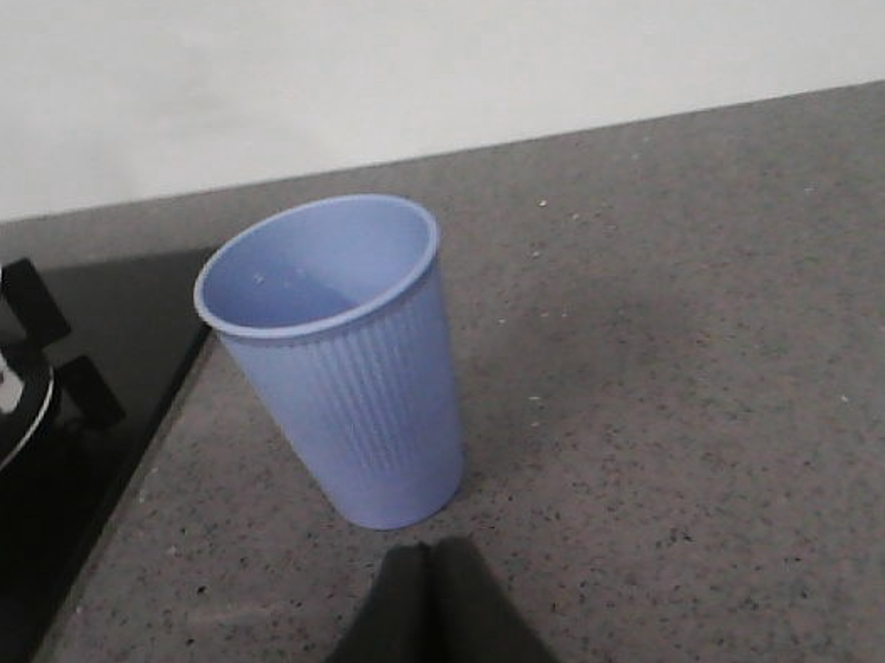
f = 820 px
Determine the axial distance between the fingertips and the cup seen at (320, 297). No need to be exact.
Approx. 201 mm.
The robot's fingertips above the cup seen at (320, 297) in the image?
No.
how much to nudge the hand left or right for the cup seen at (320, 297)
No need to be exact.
Left: 40 mm.
